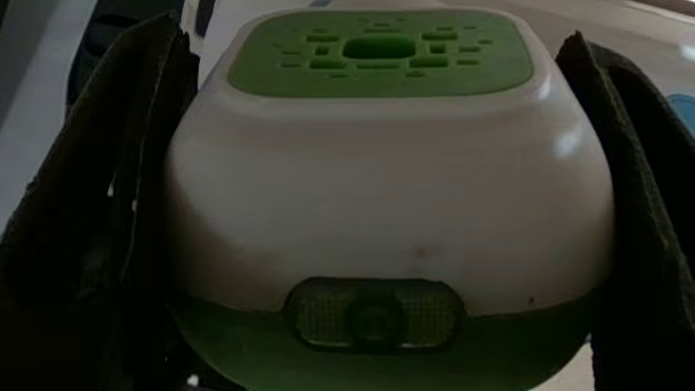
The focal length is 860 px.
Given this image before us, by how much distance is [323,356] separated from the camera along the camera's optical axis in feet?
0.289

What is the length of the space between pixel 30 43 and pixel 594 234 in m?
0.833

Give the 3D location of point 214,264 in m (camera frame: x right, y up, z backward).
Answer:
(-0.013, -0.007, -0.086)

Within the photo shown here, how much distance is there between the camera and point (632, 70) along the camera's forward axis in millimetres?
108

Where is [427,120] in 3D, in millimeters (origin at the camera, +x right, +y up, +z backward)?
(8, 7, -84)

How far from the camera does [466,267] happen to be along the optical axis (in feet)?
0.278

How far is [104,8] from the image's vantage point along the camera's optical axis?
799 mm

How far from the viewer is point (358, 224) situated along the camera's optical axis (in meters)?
0.083

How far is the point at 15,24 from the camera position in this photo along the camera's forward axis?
0.823 metres

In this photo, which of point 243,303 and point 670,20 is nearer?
point 243,303

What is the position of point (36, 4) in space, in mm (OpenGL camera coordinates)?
(-305, 186, -807)

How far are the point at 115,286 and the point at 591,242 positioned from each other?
0.046 metres

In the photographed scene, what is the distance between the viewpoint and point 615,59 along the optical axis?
4.38 inches

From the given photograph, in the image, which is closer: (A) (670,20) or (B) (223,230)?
(B) (223,230)

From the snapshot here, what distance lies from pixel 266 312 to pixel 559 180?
0.103ft

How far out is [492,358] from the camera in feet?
0.291

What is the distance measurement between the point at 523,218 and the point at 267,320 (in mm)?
27

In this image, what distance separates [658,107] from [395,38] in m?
0.032

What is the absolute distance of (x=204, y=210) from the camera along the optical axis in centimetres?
8.5

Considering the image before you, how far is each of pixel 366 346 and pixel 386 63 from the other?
0.029m

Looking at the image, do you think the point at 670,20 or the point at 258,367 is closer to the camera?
the point at 258,367
